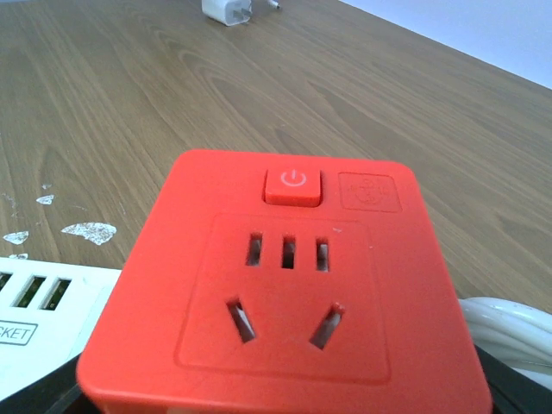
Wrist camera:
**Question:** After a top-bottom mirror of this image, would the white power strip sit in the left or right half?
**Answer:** left

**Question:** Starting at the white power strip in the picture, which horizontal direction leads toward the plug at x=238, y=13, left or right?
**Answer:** right

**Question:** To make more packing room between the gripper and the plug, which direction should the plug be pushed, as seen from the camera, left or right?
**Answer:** left

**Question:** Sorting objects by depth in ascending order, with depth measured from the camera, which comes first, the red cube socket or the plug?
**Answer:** the red cube socket

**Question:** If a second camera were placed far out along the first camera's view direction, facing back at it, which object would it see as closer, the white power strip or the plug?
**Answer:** the plug

